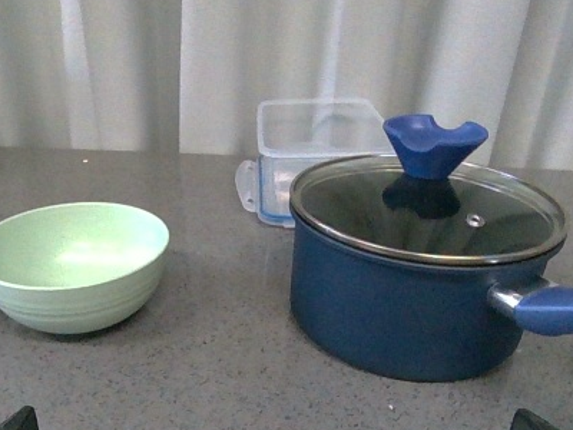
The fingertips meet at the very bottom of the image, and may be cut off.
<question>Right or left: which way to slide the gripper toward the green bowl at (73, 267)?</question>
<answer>left</answer>
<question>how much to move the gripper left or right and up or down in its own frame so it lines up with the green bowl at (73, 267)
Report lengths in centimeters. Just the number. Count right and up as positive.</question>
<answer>(-11.9, -13.4)</answer>
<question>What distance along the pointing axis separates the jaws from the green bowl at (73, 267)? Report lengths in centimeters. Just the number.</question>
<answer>31.8</answer>
